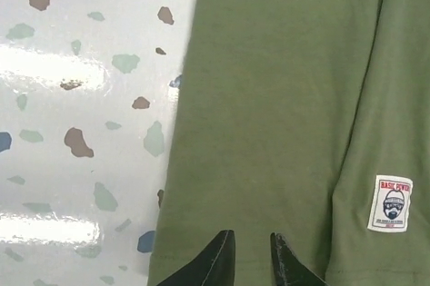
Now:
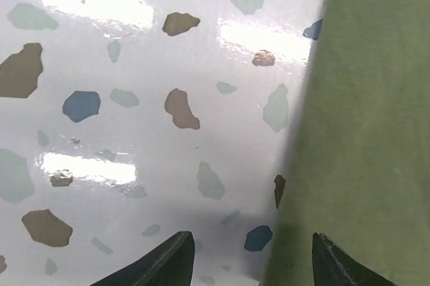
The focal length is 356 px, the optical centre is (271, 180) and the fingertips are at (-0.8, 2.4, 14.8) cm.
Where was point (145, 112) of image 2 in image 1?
[49, 146]
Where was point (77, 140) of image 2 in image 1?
out of view
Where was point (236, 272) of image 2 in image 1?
[132, 271]
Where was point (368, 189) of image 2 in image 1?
[232, 196]
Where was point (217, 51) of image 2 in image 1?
[104, 99]
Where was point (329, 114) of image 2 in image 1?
[195, 141]
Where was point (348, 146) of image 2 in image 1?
[211, 164]
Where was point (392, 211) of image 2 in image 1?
[254, 212]
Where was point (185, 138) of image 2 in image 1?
[82, 164]
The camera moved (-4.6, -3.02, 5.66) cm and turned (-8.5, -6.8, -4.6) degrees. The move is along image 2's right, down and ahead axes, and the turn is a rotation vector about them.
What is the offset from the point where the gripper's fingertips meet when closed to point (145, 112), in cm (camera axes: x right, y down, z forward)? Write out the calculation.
Match in image 1: (49, 146)
Lens distortion: too large to triangulate
Depth ≈ 15.3 cm
Right of the camera = (x - centre x) · depth / focal length = (145 - 271) · 15.3 / 356 = -5.4 cm
Down from the camera = (y - centre y) · depth / focal length = (112 - 180) · 15.3 / 356 = -2.9 cm
Offset = (right, down, depth) - fingertips = (-5.4, -2.9, 15.3) - (-0.8, 2.4, 14.8) = (-4.6, -5.3, 0.5) cm
If I closed now, would that point be between the fingertips? no
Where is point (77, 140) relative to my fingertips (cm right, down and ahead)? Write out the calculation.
Match in image 1: out of view, so can't triangulate
Depth ≈ 15.0 cm
Right of the camera = (x - centre x) · depth / focal length = (77 - 271) · 15.0 / 356 = -8.2 cm
Down from the camera = (y - centre y) · depth / focal length = (140 - 180) · 15.0 / 356 = -1.7 cm
Offset = (right, down, depth) - fingertips = (-8.2, -1.7, 15.0) - (-0.8, 2.4, 14.8) = (-7.4, -4.1, 0.2) cm
If I closed now, would that point be between the fingertips? no
